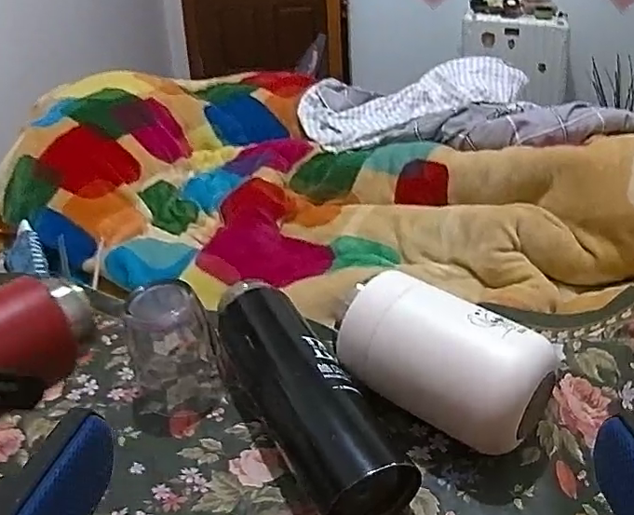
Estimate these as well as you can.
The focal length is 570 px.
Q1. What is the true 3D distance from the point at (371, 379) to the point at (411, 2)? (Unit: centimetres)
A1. About 198.6 centimeters

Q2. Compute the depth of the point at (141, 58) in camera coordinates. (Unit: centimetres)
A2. About 265.4 centimeters

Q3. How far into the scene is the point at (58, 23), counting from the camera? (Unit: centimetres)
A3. About 196.5 centimeters

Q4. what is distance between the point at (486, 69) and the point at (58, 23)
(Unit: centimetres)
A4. About 171.0 centimeters

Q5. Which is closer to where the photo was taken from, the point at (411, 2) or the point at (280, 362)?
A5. The point at (280, 362)

